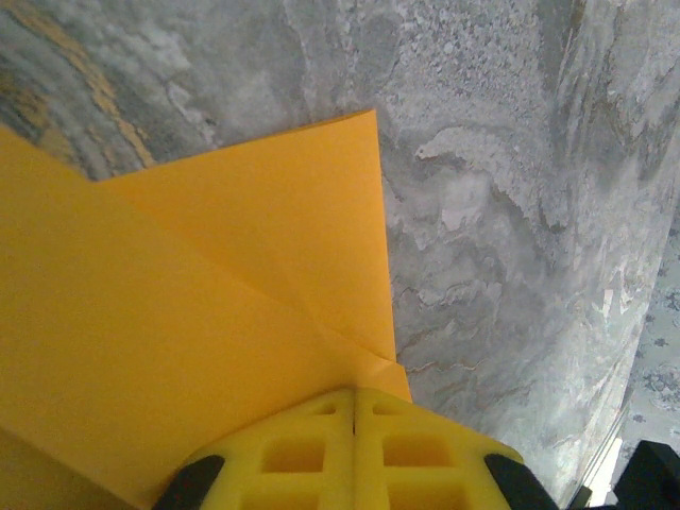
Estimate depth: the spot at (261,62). 6 centimetres
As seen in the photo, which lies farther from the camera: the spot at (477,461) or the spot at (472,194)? the spot at (472,194)
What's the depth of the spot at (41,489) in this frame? 5 centimetres
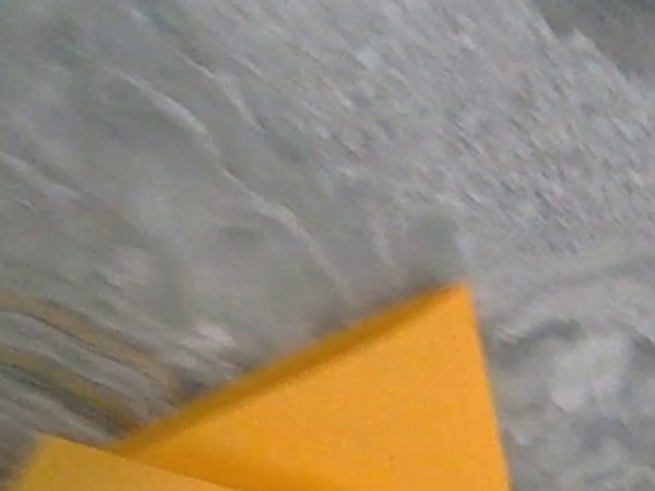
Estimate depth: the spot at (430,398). 14 centimetres
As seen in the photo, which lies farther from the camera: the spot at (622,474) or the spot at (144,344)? the spot at (622,474)
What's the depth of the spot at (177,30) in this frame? 12 centimetres
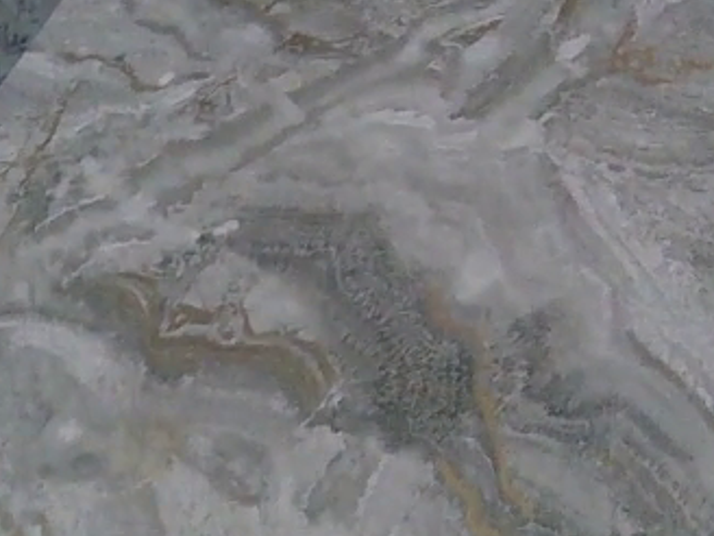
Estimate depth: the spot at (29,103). 29 centimetres
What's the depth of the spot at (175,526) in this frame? 21 centimetres
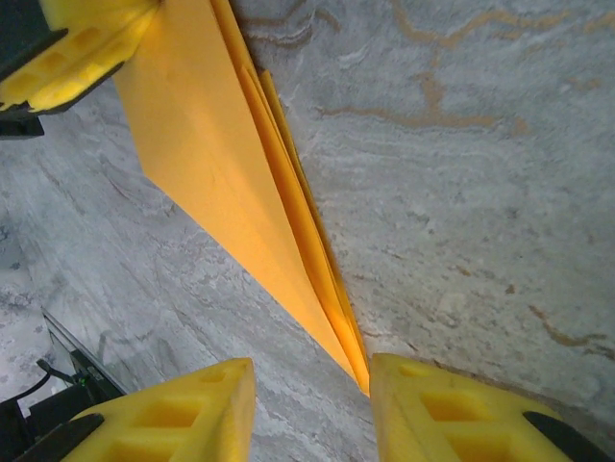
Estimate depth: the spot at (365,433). 12 centimetres
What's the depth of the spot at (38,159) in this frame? 33 centimetres
